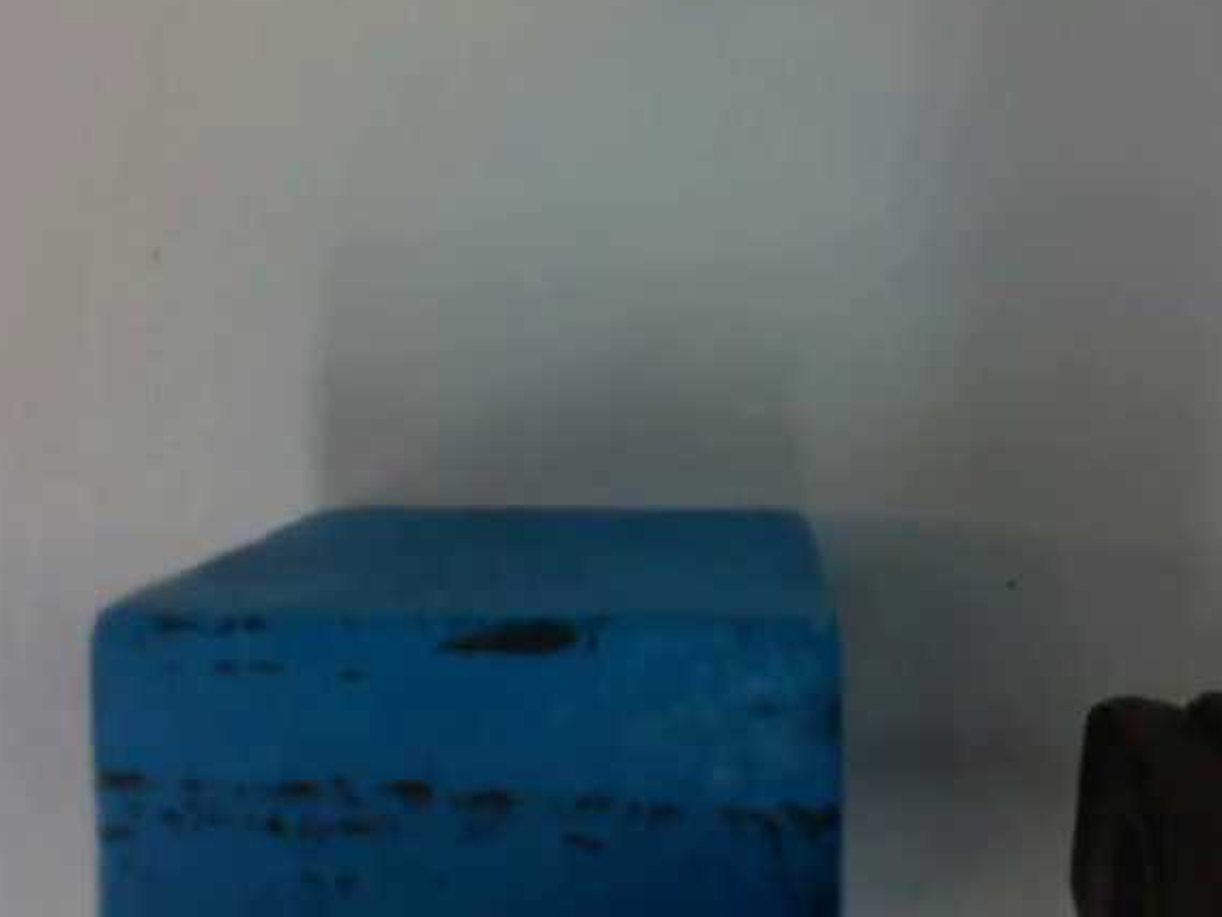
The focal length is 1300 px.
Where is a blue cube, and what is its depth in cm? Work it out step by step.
Location: (389, 711)
Edges: (95, 712), (838, 712)
Apparent size = 838 − 95 = 743 px
True size ≈ 5.1 cm
Depth = focal length × true size ÷ apparent size = 1300 × 5.1 ÷ 743 = 8.9 cm
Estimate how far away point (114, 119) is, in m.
0.142
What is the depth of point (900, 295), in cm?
13.7
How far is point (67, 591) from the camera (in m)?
0.145
